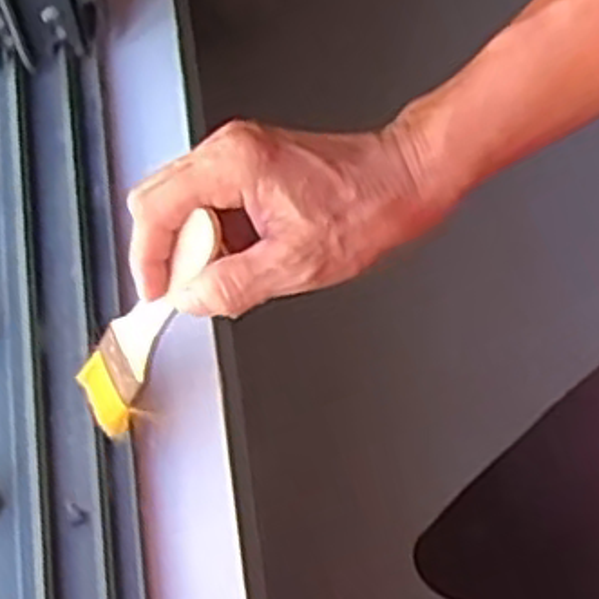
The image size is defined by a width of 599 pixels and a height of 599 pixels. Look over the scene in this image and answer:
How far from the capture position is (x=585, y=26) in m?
0.446

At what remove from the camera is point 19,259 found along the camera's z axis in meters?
0.612

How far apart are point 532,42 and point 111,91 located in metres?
0.329

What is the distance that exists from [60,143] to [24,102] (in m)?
0.048

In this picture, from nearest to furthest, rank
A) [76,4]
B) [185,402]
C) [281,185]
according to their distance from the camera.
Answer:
[281,185]
[185,402]
[76,4]

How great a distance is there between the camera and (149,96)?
27.87 inches

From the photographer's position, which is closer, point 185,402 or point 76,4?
point 185,402

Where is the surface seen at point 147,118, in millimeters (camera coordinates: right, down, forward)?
(-100, -118, 708)

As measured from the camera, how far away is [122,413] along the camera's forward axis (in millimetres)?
544

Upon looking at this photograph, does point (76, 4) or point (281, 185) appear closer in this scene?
point (281, 185)

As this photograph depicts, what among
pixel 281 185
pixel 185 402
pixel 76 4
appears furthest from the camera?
pixel 76 4

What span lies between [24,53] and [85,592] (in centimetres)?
33.8

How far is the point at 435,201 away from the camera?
480mm

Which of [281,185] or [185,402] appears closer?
[281,185]

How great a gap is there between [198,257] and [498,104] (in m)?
0.150

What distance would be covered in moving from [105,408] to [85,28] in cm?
26.7

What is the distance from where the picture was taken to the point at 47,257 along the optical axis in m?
0.624

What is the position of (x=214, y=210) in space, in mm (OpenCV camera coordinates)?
(-38, -39, 477)

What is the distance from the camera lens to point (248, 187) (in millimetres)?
467

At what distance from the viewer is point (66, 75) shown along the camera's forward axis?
68.2 centimetres

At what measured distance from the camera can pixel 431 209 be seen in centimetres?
48.2

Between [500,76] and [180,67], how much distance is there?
30.9 centimetres

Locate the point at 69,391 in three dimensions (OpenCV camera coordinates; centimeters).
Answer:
(-13.2, 5.4, 59.9)
